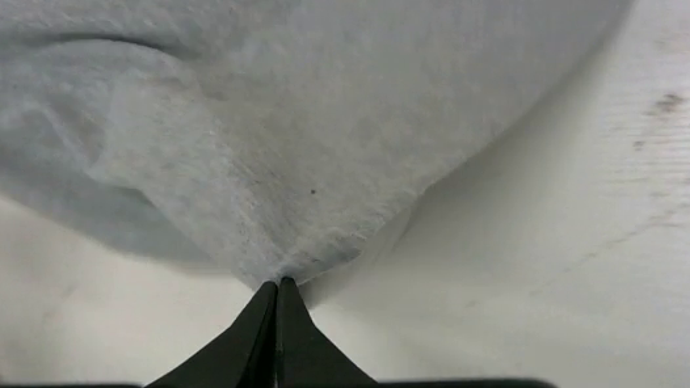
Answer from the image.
The remaining forward travel before the fingers are even with the cloth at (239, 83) is 6.0 inches.
The sideways correction needed to align the end effector with the cloth is 0.9 inches to the left.
